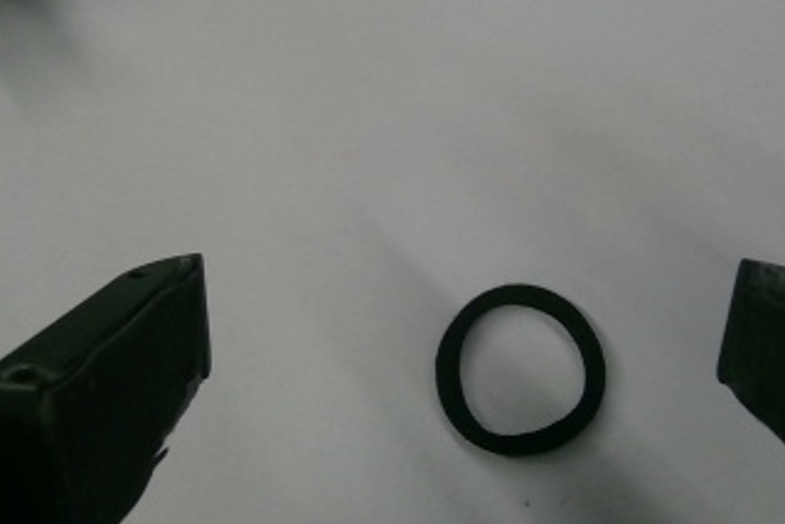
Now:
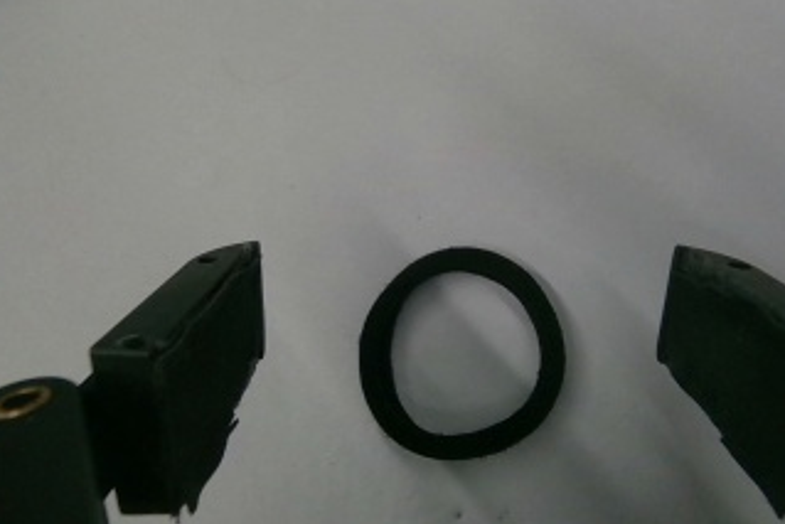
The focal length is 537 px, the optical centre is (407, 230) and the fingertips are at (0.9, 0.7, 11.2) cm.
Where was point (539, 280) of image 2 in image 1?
[579, 308]
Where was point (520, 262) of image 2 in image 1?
[562, 294]
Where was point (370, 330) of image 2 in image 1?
[444, 355]
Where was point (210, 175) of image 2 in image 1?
[287, 234]
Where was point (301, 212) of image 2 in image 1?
[372, 262]
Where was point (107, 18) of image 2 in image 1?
[184, 105]
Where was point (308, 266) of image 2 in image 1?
[383, 306]
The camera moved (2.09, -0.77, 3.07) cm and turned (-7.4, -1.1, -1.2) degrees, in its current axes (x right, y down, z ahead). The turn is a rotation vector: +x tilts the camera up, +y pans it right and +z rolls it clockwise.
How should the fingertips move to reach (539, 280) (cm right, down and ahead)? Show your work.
In image 1: (579, 308)
Lens distortion: small
Without the rotation = (579, 308) rotated by (7.4, 1.1, 1.2) degrees = (588, 242)
Parallax in x = 588 - 539 = 49 px
Pixels from centre = 588 - 407 = 181 px
Depth = (focal length * move right - pixels from centre * move ahead) / parallax = (537 * 2.09 - 181 * 3.07) / 49 = (1122.33 - 555.67) / 49 = 566.66 / 49 = 11.6 cm
Right of the camera = (x - centre x) * depth / focal length = (539 - 407) * 11.6 / 537 = 2.9 cm
Down from the camera = (y - centre y) * depth / focal length = (280 - 230) * 11.6 / 537 = 1.1 cm
Offset = (right, down, depth) - fingertips = (2.9, 1.1, 11.6) - (0.9, 0.7, 11.2) = (2.0, 0.4, 0.4) cm
Would closing now pinch that exact spot? yes
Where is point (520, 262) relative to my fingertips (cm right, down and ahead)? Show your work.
In image 1: (562, 294)
Lens distortion: small
Without the rotation = (562, 294) rotated by (7.4, 1.1, 1.2) degrees = (571, 228)
Parallax in x = 571 - 520 = 51 px
Pixels from centre = 571 - 407 = 164 px
Depth = (focal length * move right - pixels from centre * move ahead) / parallax = (537 * 2.09 - 164 * 3.07) / 51 = (1122.33 - 503.48) / 51 = 618.85 / 51 = 12.1 cm
Right of the camera = (x - centre x) * depth / focal length = (520 - 407) * 12.1 / 537 = 2.5 cm
Down from the camera = (y - centre y) * depth / focal length = (262 - 230) * 12.1 / 537 = 0.7 cm
Offset = (right, down, depth) - fingertips = (2.5, 0.7, 12.1) - (0.9, 0.7, 11.2) = (1.6, 0.0, 0.9) cm
Would closing now pinch that exact spot? maybe
